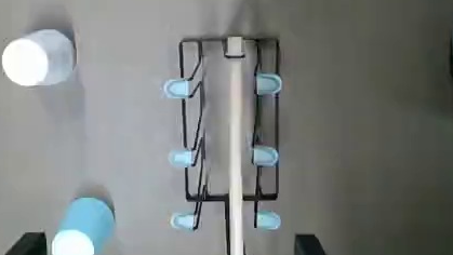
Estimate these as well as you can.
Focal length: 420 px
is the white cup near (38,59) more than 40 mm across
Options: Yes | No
Yes
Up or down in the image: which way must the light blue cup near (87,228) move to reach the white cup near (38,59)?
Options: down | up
up
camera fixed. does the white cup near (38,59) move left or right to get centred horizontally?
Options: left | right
right
